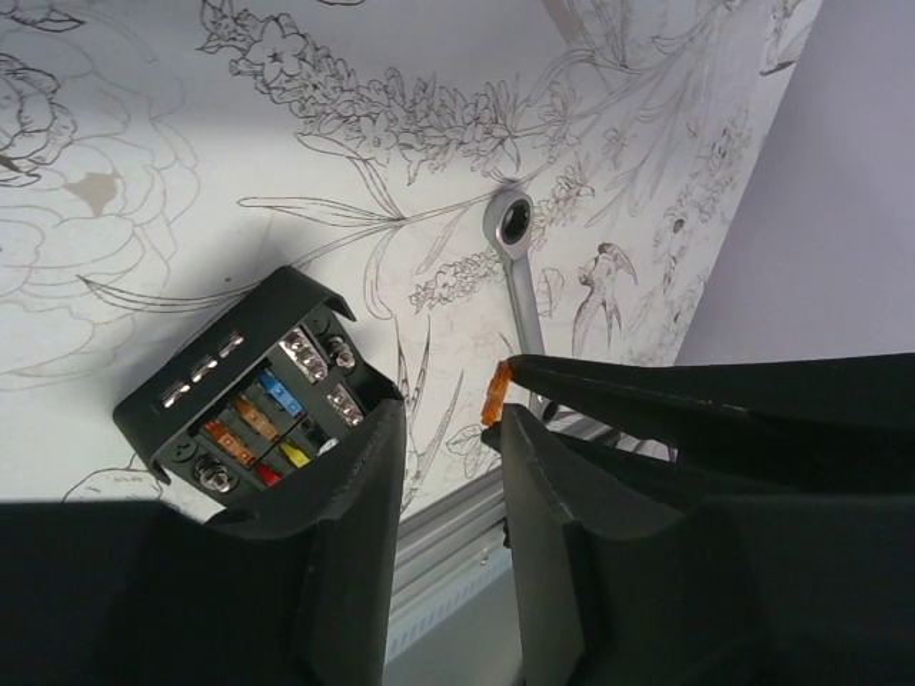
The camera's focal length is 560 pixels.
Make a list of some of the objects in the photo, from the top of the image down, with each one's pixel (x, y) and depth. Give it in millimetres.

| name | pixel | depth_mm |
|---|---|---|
| silver ratchet wrench | [508, 216] | 313 |
| blue fuse | [272, 385] | 205 |
| black fuse box | [269, 390] | 206 |

